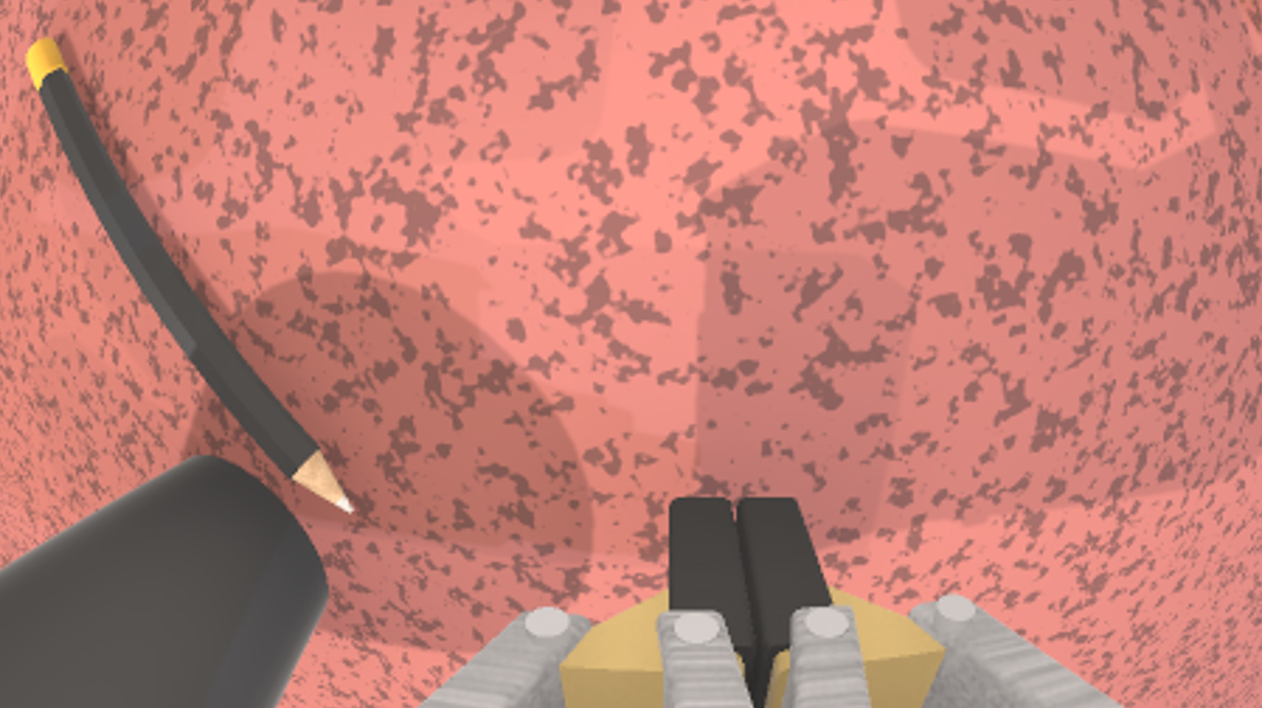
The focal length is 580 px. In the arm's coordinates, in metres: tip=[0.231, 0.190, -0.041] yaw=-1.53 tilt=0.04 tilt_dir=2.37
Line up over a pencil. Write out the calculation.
Pencil: at (175, 287)
Where the gripper would land: (724, 513)
Offset right in the image ≈ -0.103 m
Offset up in the image ≈ 0.040 m
Image right, in the arm's axes = (cos(yaw), sin(yaw)) = (cos(-1.53), sin(-1.53)) = (0.041, -0.999)
Image up, in the arm's axes = (-sin(yaw), cos(yaw)) = (0.999, 0.041)
Move = offset right × image right + offset up × image up = -0.103 × (0.041, -0.999) + 0.040 × (0.999, 0.041) = (0.036, 0.105) m
Target = tip + move = (0.231, 0.190) + (0.036, 0.105) = (0.267, 0.295) m
Length of the move = √(0.036² + 0.105²) = 0.111 m
Lined up to begin with (within 0.02 m)? 0.111 ≥ 0.02, so no
